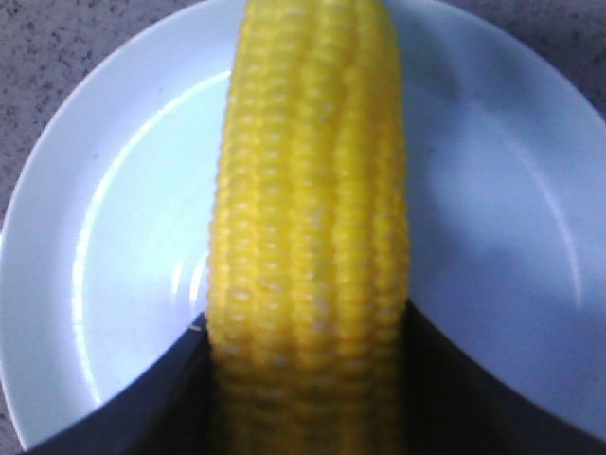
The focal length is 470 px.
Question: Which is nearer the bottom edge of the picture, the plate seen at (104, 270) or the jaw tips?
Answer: the jaw tips

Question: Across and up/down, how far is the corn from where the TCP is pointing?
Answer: left 0.1 cm; up 3.2 cm

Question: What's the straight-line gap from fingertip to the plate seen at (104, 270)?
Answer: approx. 8.0 cm

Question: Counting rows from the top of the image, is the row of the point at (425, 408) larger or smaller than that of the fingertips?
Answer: larger

